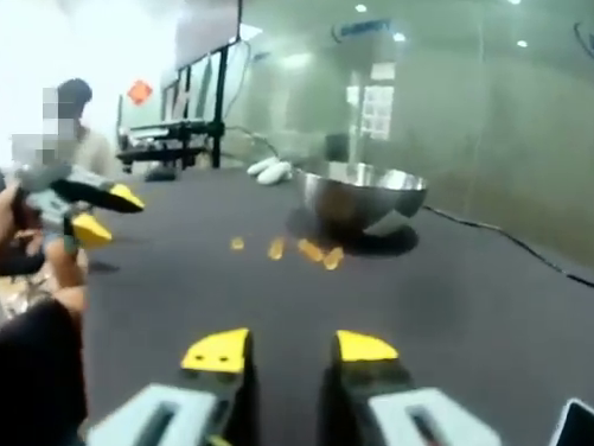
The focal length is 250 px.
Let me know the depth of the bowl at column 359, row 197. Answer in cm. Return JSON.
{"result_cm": 25.9}
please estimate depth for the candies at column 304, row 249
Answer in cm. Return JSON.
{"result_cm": 30.4}
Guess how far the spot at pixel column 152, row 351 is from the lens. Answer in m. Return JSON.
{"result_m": 0.134}
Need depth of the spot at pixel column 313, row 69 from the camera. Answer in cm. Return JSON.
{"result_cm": 81.4}
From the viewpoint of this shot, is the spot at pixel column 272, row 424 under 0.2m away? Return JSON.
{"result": true}
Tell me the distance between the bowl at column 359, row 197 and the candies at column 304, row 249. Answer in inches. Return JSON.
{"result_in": 3.7}
